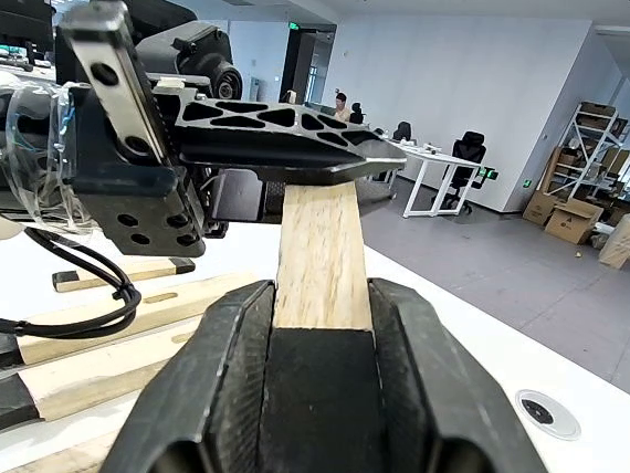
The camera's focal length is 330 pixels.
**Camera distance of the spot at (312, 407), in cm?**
approximately 7.0 cm

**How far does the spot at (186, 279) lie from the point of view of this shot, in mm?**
approximately 391 mm

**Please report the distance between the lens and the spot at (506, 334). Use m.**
approximately 0.420 m

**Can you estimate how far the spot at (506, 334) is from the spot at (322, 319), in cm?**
approximately 42.4 cm

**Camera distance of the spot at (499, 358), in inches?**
approximately 14.4 in

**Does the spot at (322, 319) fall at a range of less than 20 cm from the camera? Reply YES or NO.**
YES

